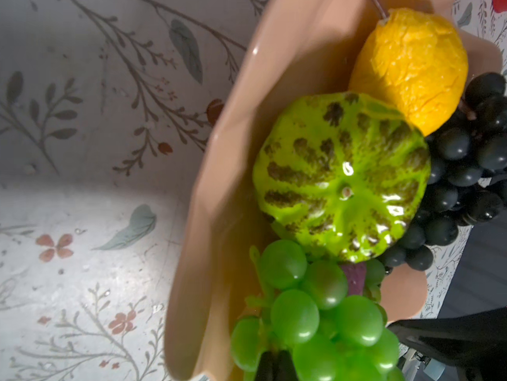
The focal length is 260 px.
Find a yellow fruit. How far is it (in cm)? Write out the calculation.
Position in the image: (411, 62)
Edge pixels: (368, 37), (462, 93)
Apparent size = sqrt((462 - 368)**2 + (93 - 37)**2) = 109 px
Physical size ~ 5.3 cm
Distance from the camera = focal length * physical size / apparent size = 260 * 5.3 / 109 = 12.6 cm
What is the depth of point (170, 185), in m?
0.127
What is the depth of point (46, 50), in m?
0.086
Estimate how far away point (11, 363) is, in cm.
10.8
